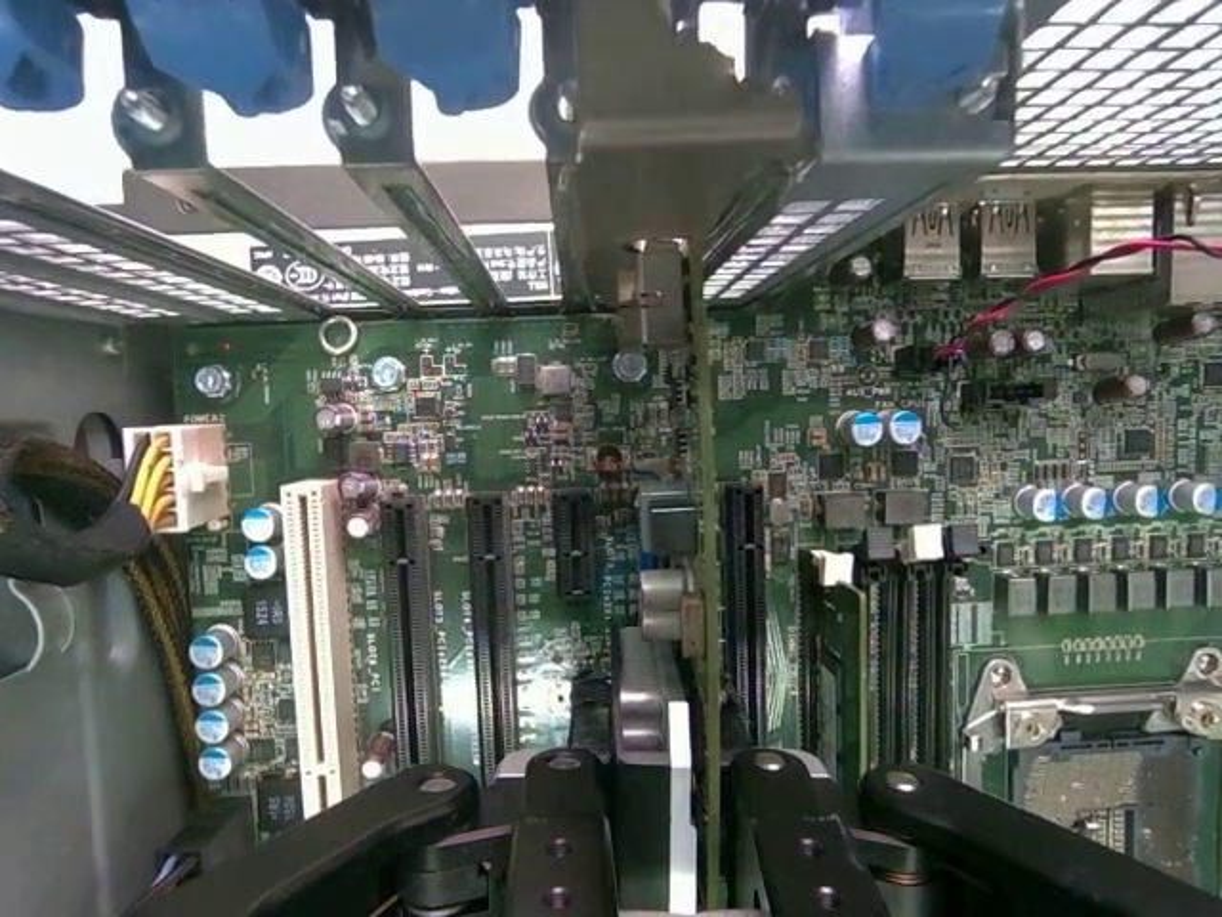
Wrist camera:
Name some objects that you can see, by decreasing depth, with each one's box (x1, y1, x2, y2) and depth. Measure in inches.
- green motherboard: [176, 283, 1222, 890], 7.2 in
- white power connector: [122, 424, 229, 533], 6.5 in
- black cable bundle: [0, 436, 204, 804], 5.2 in
- red and black wire: [936, 233, 1222, 359], 5.2 in

